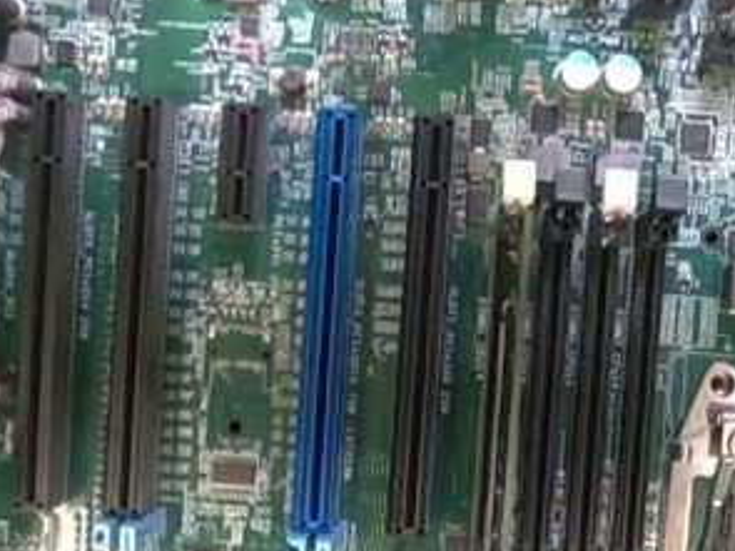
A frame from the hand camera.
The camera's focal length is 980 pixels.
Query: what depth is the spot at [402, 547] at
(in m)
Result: 0.214 m from the camera.
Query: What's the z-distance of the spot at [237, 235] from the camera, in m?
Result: That's 0.218 m.
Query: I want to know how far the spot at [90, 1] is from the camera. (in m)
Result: The camera is 0.220 m from the spot at [90, 1].
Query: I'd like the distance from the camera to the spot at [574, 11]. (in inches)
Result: Roughly 8.5 in from the viewpoint.
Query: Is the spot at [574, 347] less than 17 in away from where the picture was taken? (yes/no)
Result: yes
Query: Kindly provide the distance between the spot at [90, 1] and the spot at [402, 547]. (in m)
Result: Approximately 0.137 m.
